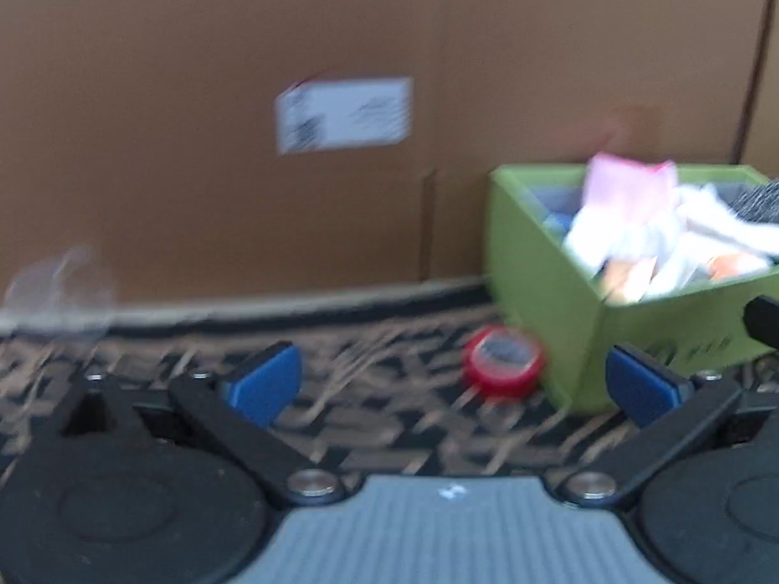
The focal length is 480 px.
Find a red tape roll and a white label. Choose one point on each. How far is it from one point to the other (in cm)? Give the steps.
Red tape roll: at (503, 361), depth ≈ 30.8 cm
White label: at (345, 114), depth ≈ 32.3 cm
Difference across the image ≈ 19.9 cm
Depth difference = 32.3 - 30.8 = 1.5 cm
Straight-line distance = sqrt(difference across the image^2 + depth difference^2) = sqrt(19.9^2 + 1.5^2) = 20.0 cm
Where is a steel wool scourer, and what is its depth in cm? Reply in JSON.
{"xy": [765, 199], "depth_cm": 42.1}
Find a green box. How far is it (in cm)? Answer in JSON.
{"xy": [694, 327], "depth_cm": 28.5}
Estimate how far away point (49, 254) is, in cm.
28.6
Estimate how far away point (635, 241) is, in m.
0.358
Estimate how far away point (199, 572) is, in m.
0.039
